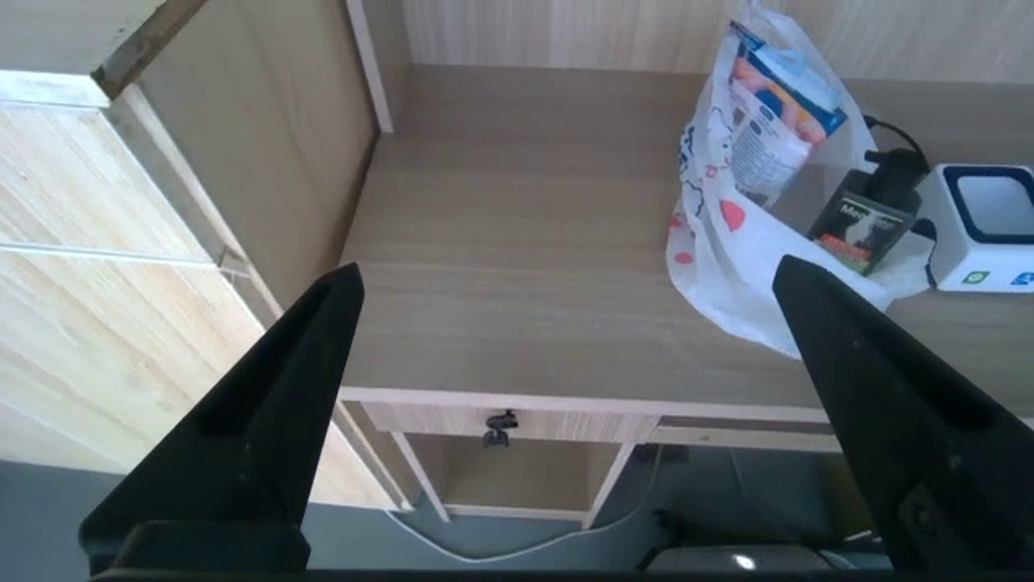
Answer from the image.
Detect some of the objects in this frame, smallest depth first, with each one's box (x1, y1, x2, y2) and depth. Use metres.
1. wooden cabinet: [0, 0, 410, 509]; 0.327 m
2. black bottle: [808, 149, 929, 275]; 0.436 m
3. white plastic bag: [666, 2, 932, 359]; 0.445 m
4. white box: [916, 165, 1034, 293]; 0.469 m
5. wooden cabinet: [341, 0, 1034, 525]; 0.471 m

